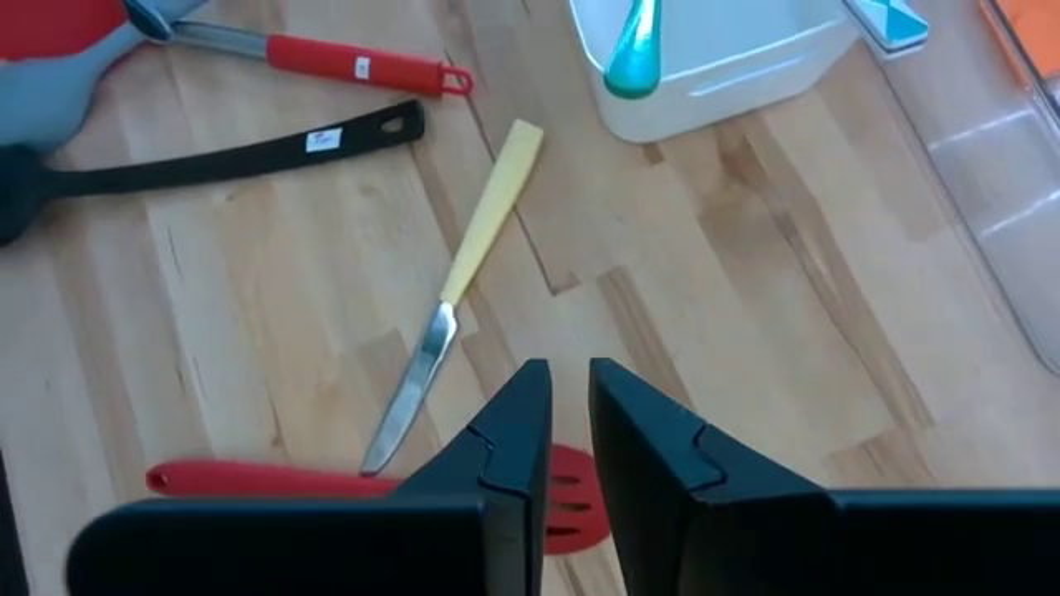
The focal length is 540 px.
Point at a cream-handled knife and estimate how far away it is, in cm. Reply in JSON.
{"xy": [517, 158], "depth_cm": 30.0}
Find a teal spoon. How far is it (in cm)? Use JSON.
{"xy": [635, 68], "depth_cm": 21.2}
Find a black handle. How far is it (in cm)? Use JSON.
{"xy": [388, 126], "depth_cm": 31.9}
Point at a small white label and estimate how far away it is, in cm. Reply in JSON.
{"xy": [325, 139], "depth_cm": 32.4}
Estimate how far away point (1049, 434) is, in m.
0.246
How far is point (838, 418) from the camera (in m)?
0.262
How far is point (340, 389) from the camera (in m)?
0.307
